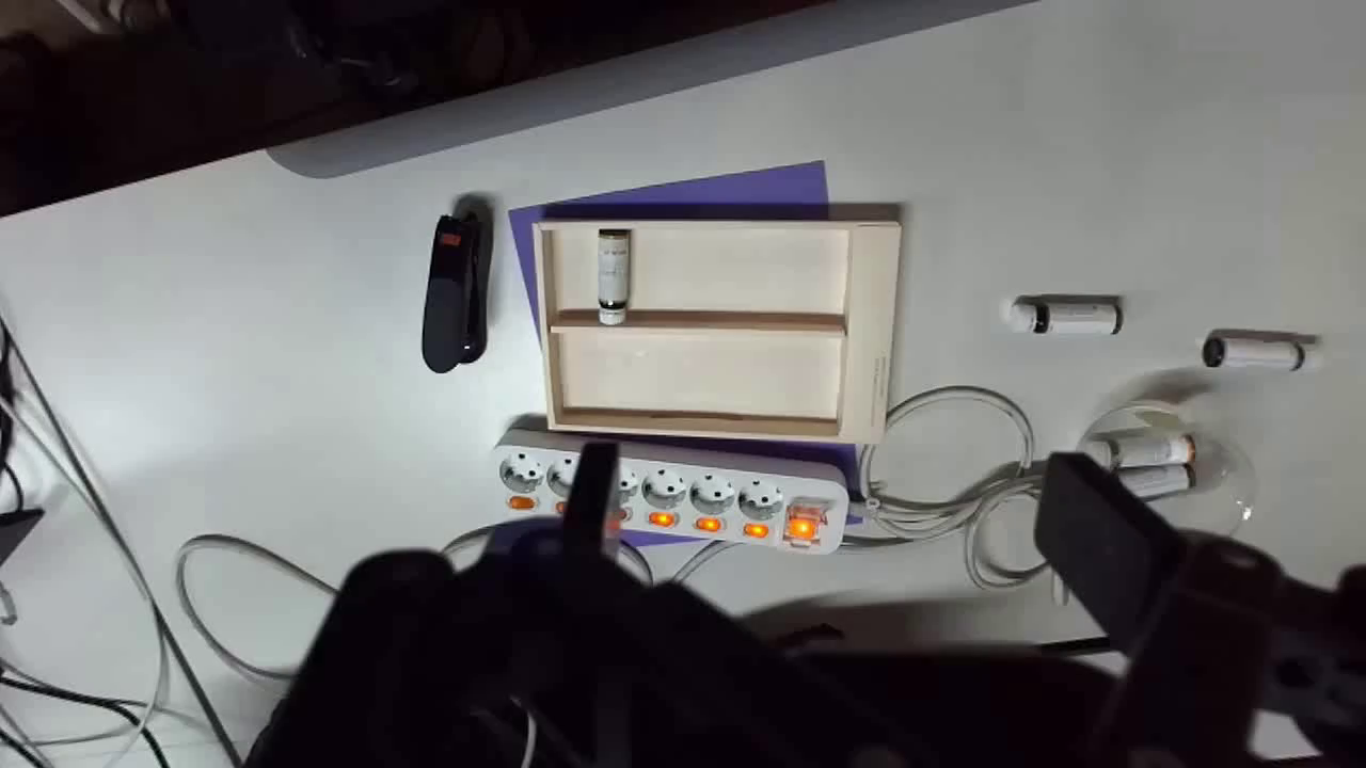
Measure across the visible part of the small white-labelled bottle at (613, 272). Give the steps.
Actual size ~ 7.8 cm
Opposite edges: (613, 229), (613, 324)
Size in pixels = 324 - 229 = 95 px
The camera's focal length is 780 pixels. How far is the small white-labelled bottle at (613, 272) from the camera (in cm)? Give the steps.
Distance = focal length * actual size / size in pixels = 780 * 7.8 / 95 = 64.0 cm
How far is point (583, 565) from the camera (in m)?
0.111
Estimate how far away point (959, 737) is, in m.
0.083
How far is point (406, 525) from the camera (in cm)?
75.4
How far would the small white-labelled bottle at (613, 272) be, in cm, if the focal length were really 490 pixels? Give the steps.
Distance = focal length * actual size / size in pixels = 490 * 7.8 / 95 = 40.2 cm
